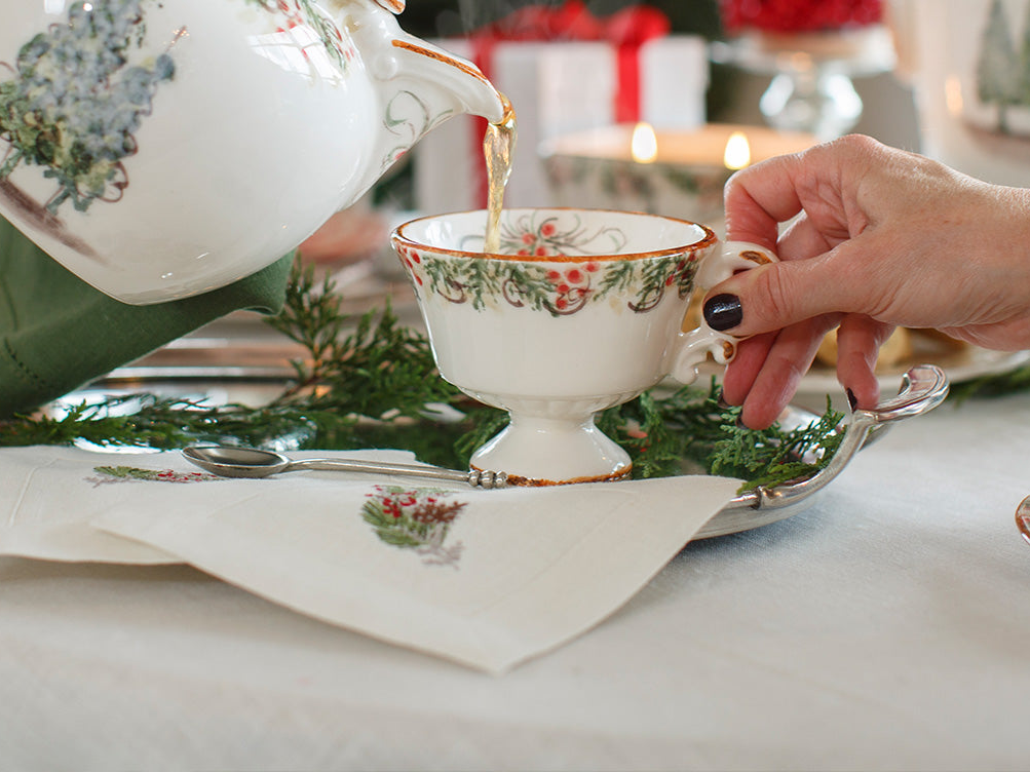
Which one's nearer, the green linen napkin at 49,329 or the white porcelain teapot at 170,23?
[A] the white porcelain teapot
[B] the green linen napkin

[A]

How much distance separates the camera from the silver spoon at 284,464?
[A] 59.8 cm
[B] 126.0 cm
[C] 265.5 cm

[A]

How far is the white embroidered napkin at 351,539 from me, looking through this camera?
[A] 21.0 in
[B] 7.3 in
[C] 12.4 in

[A]

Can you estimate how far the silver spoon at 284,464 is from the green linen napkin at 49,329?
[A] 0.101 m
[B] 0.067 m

[A]

